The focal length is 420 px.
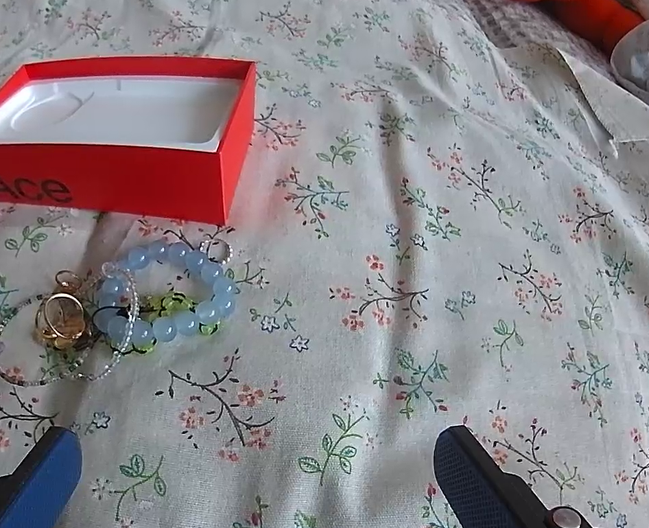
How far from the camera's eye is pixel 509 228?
28.6cm

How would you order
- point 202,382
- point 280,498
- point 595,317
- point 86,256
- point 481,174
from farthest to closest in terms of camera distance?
point 481,174, point 595,317, point 86,256, point 202,382, point 280,498

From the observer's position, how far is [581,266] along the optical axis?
0.278 meters

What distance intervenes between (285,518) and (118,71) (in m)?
0.287

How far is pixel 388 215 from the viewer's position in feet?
0.886

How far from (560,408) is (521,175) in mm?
183

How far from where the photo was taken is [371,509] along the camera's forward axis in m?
0.162

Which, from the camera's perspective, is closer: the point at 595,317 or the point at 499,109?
the point at 595,317

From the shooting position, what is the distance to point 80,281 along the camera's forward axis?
0.207m

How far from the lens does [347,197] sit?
268 millimetres

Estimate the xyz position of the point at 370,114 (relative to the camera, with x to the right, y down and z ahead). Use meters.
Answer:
(0.040, -0.122, 0.328)

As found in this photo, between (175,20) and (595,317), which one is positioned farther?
(175,20)

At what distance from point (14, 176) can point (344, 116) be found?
23.9 centimetres

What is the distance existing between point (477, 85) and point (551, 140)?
3.76 inches

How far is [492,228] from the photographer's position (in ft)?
0.922

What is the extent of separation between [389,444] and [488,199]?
199 mm

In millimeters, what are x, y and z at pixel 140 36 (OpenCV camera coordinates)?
(-186, -253, 376)

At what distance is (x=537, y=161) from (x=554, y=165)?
2.0 cm

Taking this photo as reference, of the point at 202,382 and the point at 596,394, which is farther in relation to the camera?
the point at 596,394

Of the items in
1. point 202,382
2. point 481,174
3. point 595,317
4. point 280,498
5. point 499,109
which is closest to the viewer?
point 280,498

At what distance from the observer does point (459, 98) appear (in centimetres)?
38.7

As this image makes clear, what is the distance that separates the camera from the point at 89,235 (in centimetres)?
22.5

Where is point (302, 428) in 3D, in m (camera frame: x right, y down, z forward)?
(-0.009, 0.073, 0.178)
